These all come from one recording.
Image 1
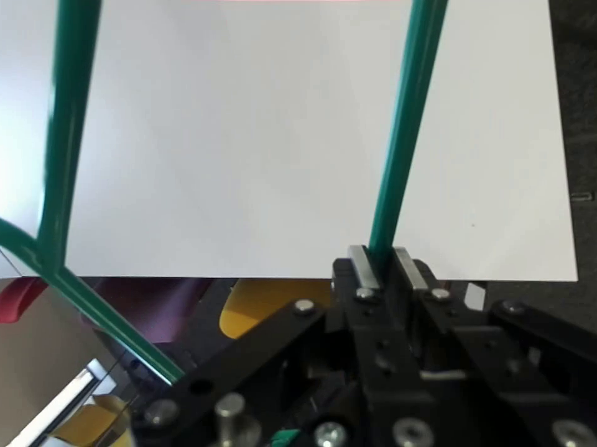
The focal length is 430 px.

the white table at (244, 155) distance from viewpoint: 651 mm
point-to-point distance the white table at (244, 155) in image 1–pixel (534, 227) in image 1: 405 mm
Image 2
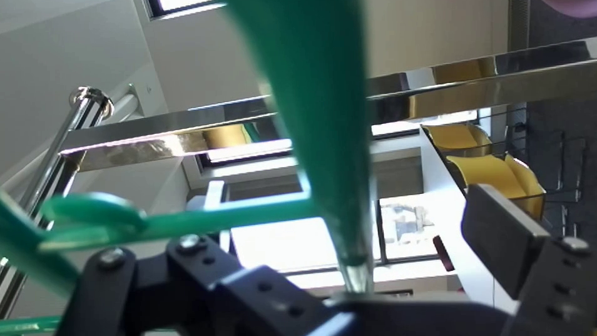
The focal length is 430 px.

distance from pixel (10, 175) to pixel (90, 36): 826 mm
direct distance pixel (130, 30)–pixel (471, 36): 2501 mm
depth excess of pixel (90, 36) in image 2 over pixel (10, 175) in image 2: 543 mm
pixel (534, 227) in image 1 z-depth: 510 mm
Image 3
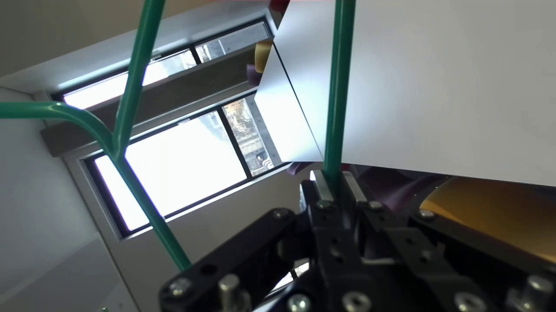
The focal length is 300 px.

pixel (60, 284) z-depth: 1707 mm
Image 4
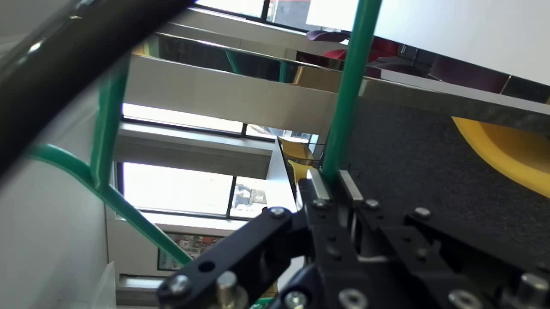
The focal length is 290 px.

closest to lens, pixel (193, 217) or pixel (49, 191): Pixel (49, 191)
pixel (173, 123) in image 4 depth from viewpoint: 3942 mm
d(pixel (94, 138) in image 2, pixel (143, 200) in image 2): 2043 mm
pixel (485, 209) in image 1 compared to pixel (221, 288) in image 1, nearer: Pixel (485, 209) in image 1
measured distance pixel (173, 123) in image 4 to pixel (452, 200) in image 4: 3301 mm
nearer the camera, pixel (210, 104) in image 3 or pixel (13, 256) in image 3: Pixel (13, 256) in image 3
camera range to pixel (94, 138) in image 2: 308 mm
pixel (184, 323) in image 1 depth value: 1099 mm
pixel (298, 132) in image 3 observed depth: 2026 mm
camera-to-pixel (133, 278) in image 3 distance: 3311 mm
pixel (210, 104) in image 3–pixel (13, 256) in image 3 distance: 2171 mm
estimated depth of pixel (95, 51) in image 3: 2822 mm
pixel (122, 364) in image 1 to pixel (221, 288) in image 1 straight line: 1734 mm
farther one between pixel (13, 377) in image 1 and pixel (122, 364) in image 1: Pixel (122, 364) in image 1
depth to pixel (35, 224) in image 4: 2430 mm
